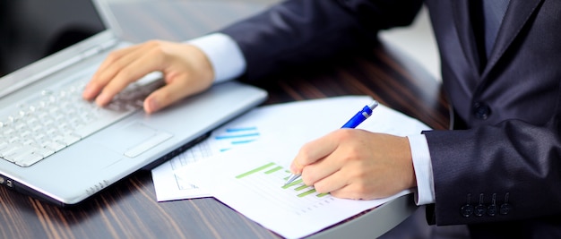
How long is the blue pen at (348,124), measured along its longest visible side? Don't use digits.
fourteen centimetres
